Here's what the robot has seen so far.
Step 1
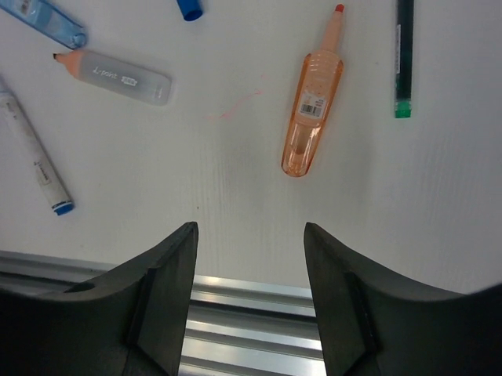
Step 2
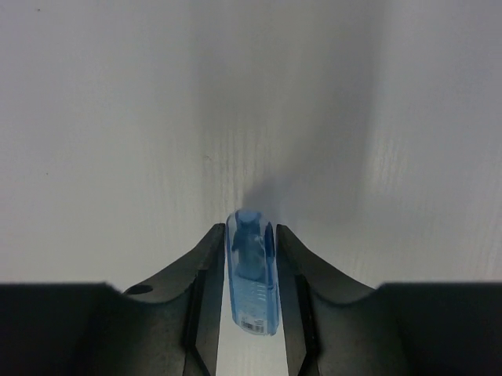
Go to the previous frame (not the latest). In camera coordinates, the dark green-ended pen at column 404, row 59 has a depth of twenty centimetres.
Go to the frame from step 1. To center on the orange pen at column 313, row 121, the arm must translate right.
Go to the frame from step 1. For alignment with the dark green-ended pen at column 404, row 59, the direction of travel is right.
